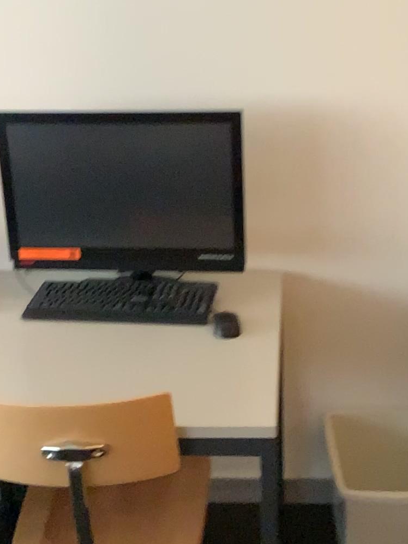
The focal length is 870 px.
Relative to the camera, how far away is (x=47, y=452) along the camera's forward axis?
157 cm

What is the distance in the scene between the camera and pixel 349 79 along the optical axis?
2.13 meters

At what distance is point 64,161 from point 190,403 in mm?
698

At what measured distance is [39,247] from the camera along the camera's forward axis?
215 cm

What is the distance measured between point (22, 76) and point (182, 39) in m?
0.42

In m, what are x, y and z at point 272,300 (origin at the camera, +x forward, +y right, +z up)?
(2.05, 0.16, -0.07)

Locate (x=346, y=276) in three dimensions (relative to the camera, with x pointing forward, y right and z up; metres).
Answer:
(2.32, 0.38, -0.01)

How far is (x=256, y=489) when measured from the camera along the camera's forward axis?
7.52 ft

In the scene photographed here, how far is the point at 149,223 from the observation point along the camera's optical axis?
206cm

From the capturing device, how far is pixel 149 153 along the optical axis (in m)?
2.00

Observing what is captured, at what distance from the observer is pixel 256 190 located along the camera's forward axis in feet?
7.41

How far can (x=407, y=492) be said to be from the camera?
2.10 m

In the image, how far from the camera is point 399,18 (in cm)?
206

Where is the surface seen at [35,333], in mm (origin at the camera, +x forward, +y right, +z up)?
(1974, -378, -137)
